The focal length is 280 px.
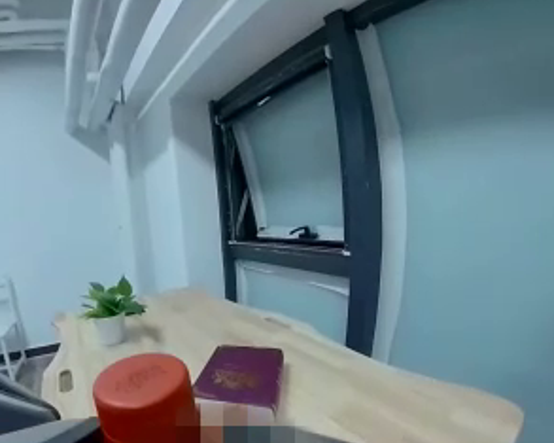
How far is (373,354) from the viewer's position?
1097mm

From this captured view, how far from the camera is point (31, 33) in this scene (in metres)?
1.581

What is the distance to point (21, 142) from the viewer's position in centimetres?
178.0

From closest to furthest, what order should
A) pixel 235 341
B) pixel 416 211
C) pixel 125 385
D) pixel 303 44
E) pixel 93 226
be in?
pixel 125 385
pixel 235 341
pixel 416 211
pixel 303 44
pixel 93 226

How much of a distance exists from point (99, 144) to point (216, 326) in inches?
86.66

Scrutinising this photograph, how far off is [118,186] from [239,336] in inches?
69.34

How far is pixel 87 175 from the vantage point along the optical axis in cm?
215.9

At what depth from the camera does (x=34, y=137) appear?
1.859 meters

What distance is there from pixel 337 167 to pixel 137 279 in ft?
5.448

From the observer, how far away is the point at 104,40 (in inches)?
67.42

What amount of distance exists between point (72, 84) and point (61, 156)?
0.915 m

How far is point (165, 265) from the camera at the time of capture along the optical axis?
1889 millimetres

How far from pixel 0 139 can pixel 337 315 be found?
9.112 ft

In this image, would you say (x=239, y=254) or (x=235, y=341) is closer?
(x=235, y=341)

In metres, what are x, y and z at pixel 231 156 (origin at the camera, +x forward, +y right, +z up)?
(1.760, -0.259, 0.399)

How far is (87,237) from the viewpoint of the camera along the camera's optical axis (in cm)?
212.1

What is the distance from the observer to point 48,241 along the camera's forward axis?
1.884 meters

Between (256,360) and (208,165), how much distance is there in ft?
4.412

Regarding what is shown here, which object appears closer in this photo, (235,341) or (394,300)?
(235,341)

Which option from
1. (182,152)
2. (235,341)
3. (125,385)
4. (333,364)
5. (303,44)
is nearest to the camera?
(125,385)

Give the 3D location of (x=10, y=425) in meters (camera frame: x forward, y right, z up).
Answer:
(0.080, -0.132, -0.106)

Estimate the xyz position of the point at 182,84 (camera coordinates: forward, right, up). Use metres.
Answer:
(1.430, -0.445, 0.739)

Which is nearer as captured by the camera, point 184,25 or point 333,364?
point 333,364
